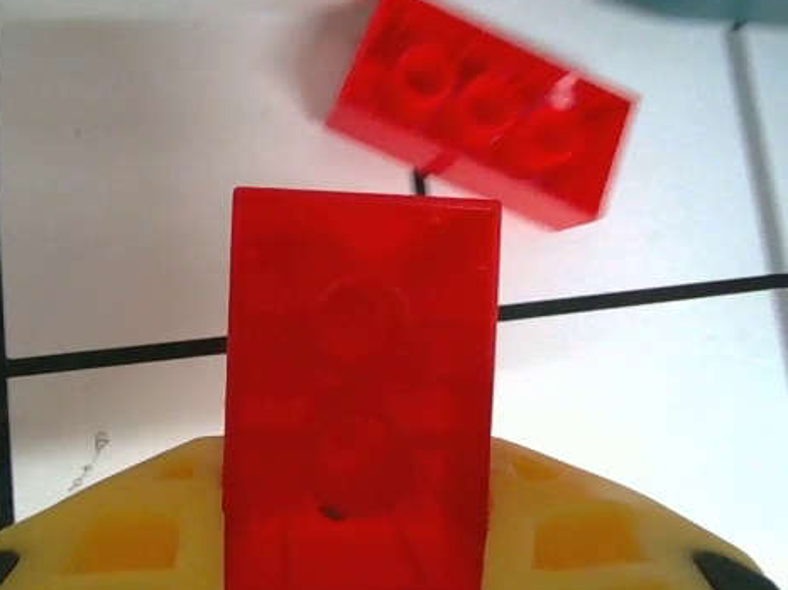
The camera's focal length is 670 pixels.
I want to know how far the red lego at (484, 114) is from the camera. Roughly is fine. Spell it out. six inches
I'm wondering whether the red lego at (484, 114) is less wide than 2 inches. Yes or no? yes
